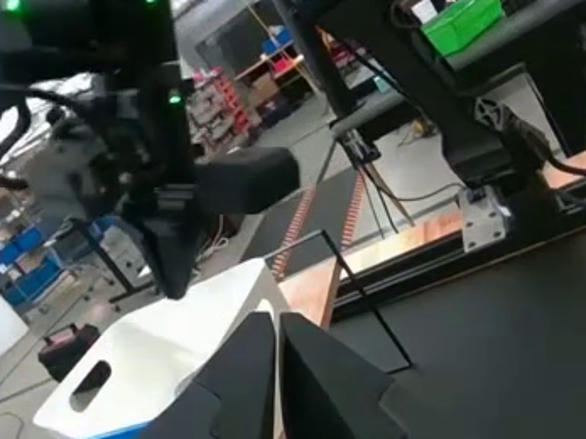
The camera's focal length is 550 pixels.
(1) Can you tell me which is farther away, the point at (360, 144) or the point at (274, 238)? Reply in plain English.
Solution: That's the point at (274, 238).
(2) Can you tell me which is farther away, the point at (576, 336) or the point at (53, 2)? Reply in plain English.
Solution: That's the point at (576, 336).
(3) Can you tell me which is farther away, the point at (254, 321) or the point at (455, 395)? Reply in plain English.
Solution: That's the point at (455, 395).
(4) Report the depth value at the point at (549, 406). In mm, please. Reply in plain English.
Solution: Roughly 459 millimetres from the viewpoint.
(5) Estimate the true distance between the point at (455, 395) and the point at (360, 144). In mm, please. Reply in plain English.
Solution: Roughly 685 millimetres in a straight line.
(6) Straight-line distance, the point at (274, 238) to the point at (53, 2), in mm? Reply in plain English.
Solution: I'd say 3149 millimetres.
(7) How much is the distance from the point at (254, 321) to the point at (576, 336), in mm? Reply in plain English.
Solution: Straight line: 488 millimetres.
